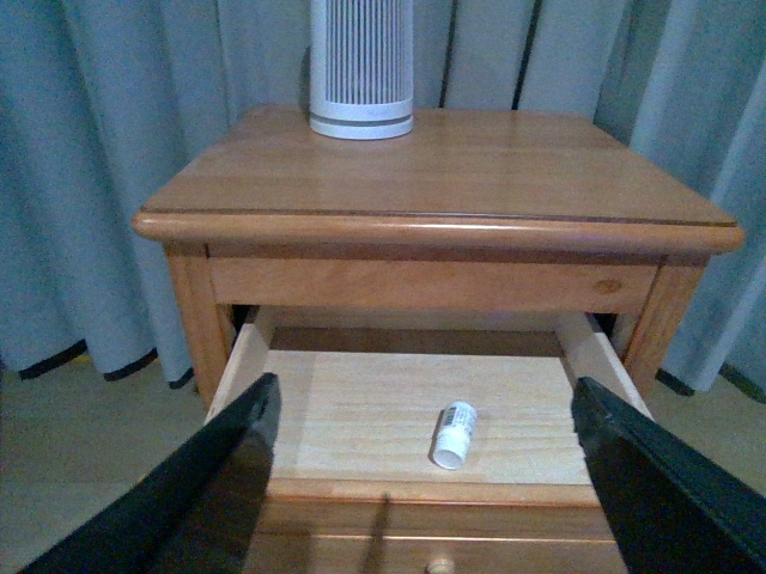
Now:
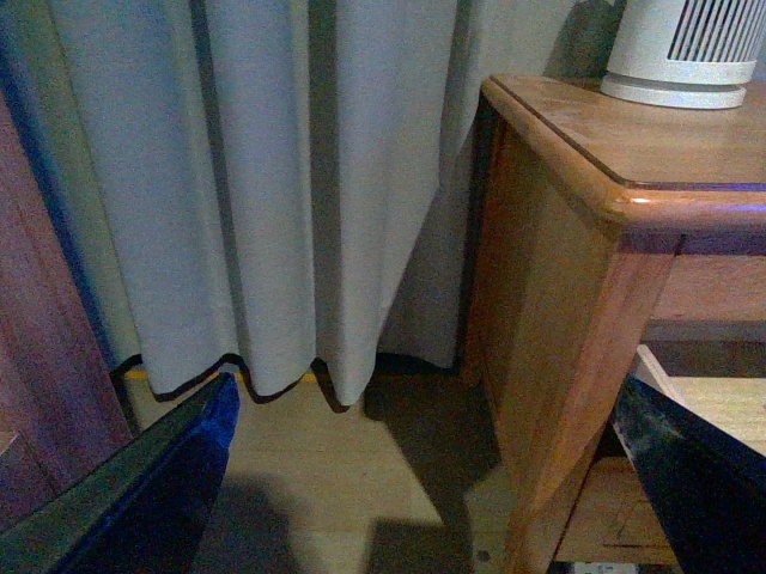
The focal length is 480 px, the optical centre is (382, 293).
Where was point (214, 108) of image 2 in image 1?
hidden
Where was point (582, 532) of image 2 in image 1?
out of view
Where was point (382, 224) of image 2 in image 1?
hidden
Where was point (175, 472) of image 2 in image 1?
on the gripper
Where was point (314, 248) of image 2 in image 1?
hidden
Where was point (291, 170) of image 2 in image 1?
hidden
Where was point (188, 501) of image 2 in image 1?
on the gripper
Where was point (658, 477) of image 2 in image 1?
on the gripper
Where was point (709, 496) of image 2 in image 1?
on the gripper
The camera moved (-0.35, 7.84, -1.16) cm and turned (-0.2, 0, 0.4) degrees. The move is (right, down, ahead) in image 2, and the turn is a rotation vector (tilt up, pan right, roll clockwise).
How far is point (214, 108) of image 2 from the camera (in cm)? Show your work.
Same point in image 1: hidden, so can't triangulate
Depth by eye ≈ 58.3 cm
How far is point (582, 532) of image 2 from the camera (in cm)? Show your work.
Same point in image 1: out of view, so can't triangulate
Depth by eye ≈ 44.3 cm
